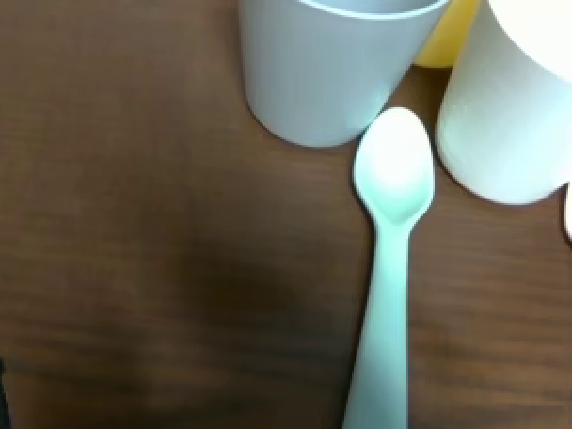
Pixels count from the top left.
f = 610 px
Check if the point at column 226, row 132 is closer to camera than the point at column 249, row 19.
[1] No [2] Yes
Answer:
[1]
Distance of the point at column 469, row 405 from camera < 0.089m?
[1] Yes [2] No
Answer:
[2]
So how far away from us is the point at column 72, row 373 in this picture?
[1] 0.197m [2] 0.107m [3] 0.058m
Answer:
[1]
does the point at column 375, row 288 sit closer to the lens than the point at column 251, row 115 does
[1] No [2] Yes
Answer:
[2]
